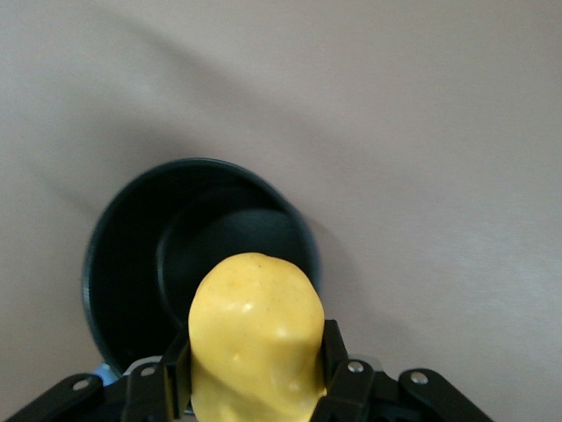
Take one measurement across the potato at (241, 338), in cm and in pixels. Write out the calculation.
True size ≈ 5.2 cm
Edge pixels: (190, 340), (322, 335)
Size in pixels = sqrt((322 - 190)^2 + (340 - 335)^2) = 132 px
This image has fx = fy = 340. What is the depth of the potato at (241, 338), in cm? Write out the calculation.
Depth = focal length * true size / size in pixels = 340 * 5.2 / 132 = 13.4 cm
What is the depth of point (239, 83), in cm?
31.1
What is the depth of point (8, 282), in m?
0.352
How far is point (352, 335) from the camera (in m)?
0.281
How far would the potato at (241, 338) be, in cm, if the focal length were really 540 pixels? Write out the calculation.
Depth = focal length * true size / size in pixels = 540 * 5.2 / 132 = 21.3 cm
